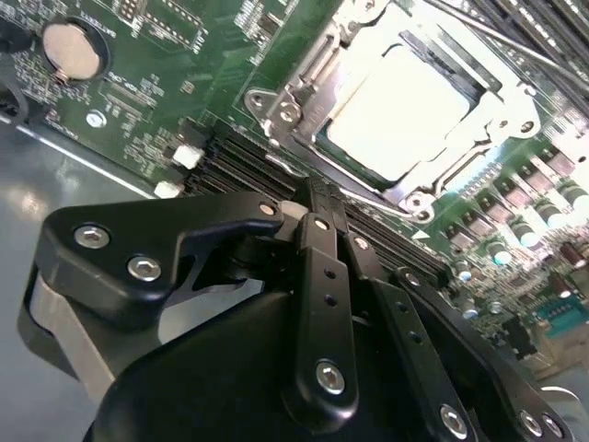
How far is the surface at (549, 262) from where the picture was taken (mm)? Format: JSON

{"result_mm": 187}

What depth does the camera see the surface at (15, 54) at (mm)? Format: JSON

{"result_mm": 140}

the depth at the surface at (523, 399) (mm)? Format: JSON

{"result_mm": 83}

